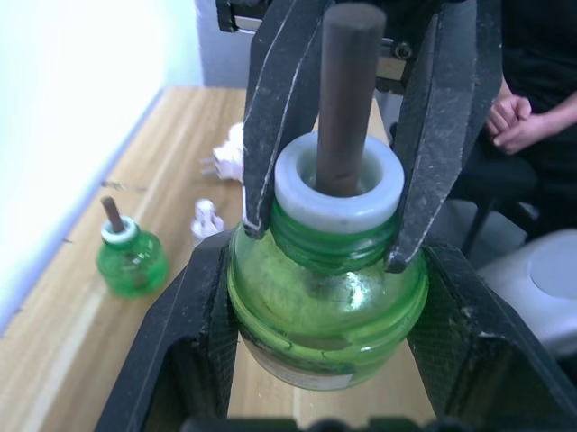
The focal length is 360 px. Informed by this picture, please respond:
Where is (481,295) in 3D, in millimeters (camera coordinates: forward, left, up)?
(64, -35, -15)

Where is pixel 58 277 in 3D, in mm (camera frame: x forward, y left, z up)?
(268, 175, -48)

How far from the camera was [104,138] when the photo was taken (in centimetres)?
35.6

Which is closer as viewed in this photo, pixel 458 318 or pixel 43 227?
pixel 458 318

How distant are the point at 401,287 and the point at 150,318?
0.05 meters

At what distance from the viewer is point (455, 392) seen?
0.208ft

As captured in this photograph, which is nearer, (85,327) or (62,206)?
(85,327)

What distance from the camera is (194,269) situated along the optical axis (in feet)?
0.23

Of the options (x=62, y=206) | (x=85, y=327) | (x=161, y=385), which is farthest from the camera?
(x=62, y=206)

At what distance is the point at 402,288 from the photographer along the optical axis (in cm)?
6.6

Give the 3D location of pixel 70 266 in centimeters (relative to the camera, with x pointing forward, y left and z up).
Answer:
(27.5, 17.0, -4.1)

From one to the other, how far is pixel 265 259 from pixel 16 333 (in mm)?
257

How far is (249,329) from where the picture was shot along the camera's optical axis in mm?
67

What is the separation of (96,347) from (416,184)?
24.1 cm

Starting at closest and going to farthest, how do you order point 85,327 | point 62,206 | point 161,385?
point 161,385, point 85,327, point 62,206

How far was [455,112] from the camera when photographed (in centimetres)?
6.6

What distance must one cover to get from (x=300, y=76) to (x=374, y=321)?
4.9 cm

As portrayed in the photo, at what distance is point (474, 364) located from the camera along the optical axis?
60 millimetres

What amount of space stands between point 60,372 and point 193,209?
0.16m

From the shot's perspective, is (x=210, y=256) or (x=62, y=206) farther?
(x=62, y=206)

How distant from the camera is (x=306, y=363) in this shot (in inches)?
2.51

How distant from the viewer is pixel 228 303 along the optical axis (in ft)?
0.23
